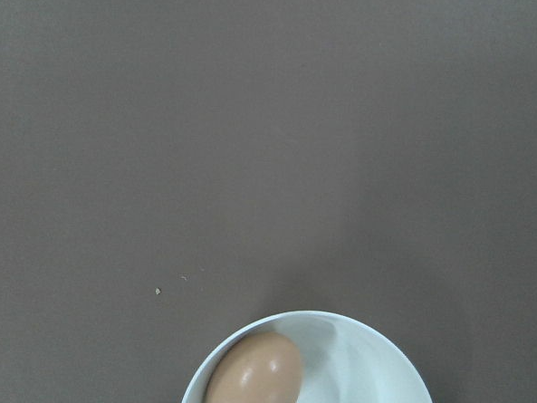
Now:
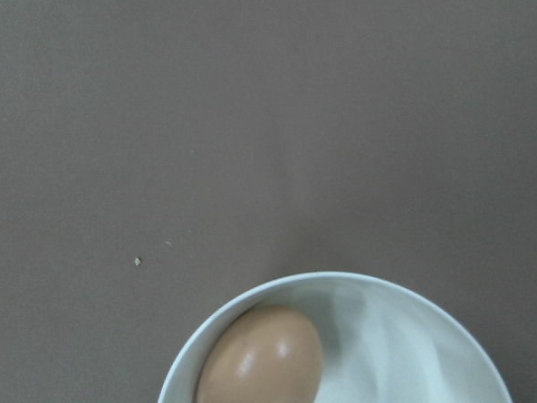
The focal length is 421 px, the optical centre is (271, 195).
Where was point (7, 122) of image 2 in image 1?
[57, 171]
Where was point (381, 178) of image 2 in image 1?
[352, 237]
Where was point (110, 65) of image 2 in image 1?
[146, 133]
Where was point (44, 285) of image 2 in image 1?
[79, 306]
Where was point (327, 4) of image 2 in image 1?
[319, 102]
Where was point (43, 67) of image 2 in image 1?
[90, 129]
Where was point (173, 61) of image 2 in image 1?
[198, 134]
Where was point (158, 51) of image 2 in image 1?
[186, 125]
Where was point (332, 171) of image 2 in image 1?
[316, 229]
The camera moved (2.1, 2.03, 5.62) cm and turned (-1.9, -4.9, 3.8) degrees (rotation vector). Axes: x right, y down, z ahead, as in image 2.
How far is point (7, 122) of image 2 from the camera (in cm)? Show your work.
In image 1: (57, 171)
Lens distortion: small
With the camera's turn undone = (57, 171) rotated by (1.9, 4.9, -3.8) degrees = (99, 171)
Shift in x = 99 - 7 = 92 px
Pixels from centre = 99 - 271 = -172 px
Depth = (focal length × move right - pixels from centre × move ahead) / shift = (421 × 2.1 - (-172) × 5.62) / 92 = (884.1 - (-966.64)) / 92 = 1850.74 / 92 = 20.1 cm
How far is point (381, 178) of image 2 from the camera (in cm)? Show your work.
In image 1: (352, 237)
Lens distortion: small
With the camera's turn undone = (352, 237) rotated by (1.9, 4.9, -3.8) degrees = (392, 217)
Shift in y = 217 - 178 = 39 px
Pixels from centre = 217 - 195 = 22 px
Depth = (focal length × move down - pixels from centre × move ahead) / shift = (421 × 2.03 - 22 × 5.62) / 39 = (854.63 - 123.64) / 39 = 730.99 / 39 = 18.7 cm
